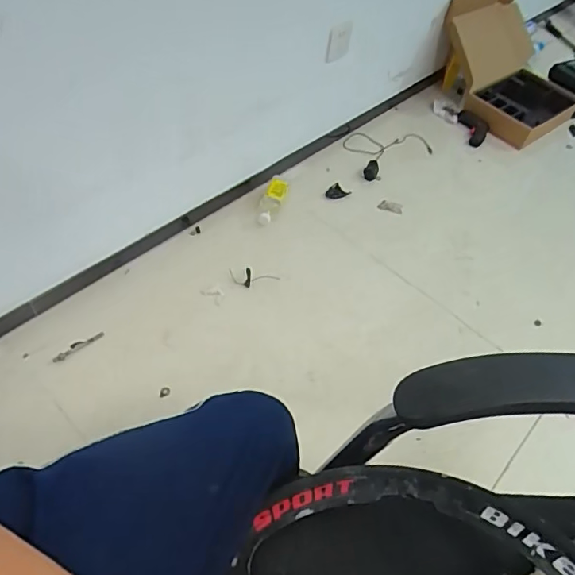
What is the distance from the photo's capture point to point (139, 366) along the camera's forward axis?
106.1 cm

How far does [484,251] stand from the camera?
1377mm

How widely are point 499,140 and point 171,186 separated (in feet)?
3.774

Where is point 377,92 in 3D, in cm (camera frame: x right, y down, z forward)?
(29.0, -62.7, 162.3)

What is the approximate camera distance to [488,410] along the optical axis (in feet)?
1.174

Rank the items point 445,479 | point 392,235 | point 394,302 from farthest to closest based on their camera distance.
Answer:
point 392,235, point 394,302, point 445,479

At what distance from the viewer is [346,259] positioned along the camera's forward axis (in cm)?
130.1

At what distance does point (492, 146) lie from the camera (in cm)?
168.8

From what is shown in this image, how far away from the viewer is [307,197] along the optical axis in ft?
4.673

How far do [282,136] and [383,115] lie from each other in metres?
0.452

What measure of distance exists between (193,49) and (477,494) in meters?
0.864

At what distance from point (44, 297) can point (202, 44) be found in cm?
61.9

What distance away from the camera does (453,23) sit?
166.1cm

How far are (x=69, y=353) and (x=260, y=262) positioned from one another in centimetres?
47.5

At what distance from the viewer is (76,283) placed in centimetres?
112.3

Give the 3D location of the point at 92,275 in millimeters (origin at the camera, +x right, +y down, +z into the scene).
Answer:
(-443, -28, 1148)

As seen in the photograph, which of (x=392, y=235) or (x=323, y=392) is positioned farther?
(x=392, y=235)

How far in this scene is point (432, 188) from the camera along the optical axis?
4.998 feet

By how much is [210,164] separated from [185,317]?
406 millimetres

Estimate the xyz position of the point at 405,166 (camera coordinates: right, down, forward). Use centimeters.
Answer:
(37.1, -38.1, 158.7)

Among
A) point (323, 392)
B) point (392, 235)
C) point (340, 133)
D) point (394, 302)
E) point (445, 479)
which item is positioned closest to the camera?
point (445, 479)

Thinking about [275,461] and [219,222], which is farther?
[219,222]

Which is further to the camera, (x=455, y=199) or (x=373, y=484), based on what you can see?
(x=455, y=199)
